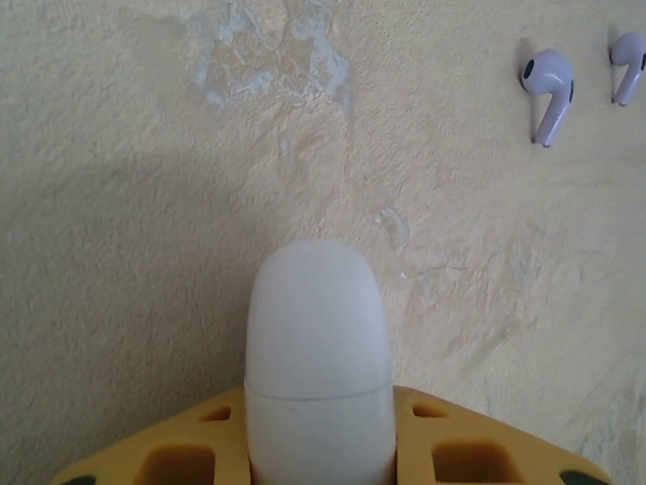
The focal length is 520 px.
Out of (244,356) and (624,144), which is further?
(624,144)

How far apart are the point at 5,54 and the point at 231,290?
0.177 ft

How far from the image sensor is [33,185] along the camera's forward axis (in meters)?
0.076

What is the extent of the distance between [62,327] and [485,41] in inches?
5.79

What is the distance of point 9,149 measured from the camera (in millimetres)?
74

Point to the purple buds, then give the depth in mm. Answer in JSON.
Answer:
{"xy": [551, 73], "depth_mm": 175}

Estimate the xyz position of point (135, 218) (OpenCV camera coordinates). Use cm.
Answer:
(-3.2, -0.4, 8.7)

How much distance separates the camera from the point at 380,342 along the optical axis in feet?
0.236

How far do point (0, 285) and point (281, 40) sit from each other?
0.070 meters

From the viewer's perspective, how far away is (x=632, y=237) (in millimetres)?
271

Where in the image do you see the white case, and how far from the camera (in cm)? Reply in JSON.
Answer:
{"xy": [317, 322], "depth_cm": 6.8}

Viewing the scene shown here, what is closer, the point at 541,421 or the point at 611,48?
the point at 541,421

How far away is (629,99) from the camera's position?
0.243 meters

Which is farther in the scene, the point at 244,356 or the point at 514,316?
the point at 514,316

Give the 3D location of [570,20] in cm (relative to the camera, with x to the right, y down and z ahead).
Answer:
(10.2, -9.1, 20.9)

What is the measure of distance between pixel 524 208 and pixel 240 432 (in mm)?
145

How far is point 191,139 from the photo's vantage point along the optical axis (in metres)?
0.094

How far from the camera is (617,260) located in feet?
0.842

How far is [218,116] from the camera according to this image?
9.7 centimetres
